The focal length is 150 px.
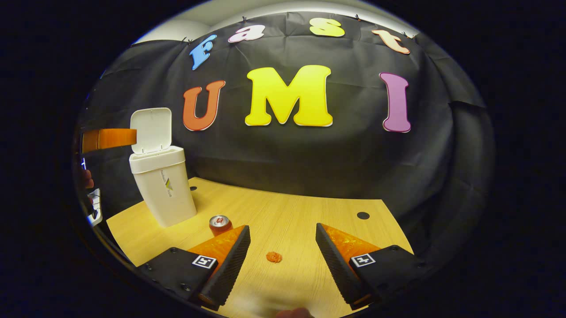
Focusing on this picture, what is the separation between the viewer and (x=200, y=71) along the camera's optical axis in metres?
0.542

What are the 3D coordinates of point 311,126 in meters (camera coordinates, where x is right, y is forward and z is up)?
(0.105, 0.523, 0.159)

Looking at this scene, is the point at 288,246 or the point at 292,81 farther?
the point at 292,81

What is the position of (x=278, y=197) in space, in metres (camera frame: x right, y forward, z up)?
(-0.028, 0.643, -0.182)

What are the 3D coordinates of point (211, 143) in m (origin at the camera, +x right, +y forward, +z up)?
(-0.376, 0.652, 0.114)

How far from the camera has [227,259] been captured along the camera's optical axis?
0.072m

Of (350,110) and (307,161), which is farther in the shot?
(307,161)

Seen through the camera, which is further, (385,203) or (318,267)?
(385,203)

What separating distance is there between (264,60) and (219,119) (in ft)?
1.298

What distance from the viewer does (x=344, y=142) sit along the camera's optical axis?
512 millimetres

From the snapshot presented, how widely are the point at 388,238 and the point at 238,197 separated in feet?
2.142

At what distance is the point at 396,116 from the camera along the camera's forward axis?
0.418 metres

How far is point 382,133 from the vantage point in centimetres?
46.1

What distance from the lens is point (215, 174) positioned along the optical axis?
0.723 m

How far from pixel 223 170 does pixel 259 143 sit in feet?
0.899

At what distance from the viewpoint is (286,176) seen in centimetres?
63.3

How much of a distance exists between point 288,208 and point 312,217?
11.3 centimetres

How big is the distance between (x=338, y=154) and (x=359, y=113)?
209mm

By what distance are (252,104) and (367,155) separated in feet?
1.770

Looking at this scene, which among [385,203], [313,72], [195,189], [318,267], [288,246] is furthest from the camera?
[195,189]

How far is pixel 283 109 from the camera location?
525 mm

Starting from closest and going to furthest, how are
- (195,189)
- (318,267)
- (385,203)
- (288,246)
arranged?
(318,267)
(288,246)
(385,203)
(195,189)

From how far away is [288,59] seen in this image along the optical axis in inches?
18.34
